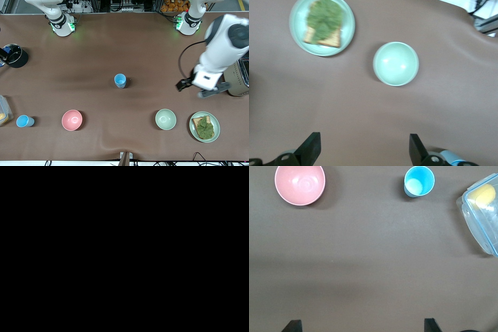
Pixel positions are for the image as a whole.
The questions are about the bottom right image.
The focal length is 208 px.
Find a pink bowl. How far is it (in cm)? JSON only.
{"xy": [299, 179], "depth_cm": 57.8}
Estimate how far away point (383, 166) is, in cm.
59.4
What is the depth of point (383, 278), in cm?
61.3
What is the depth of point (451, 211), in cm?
60.4
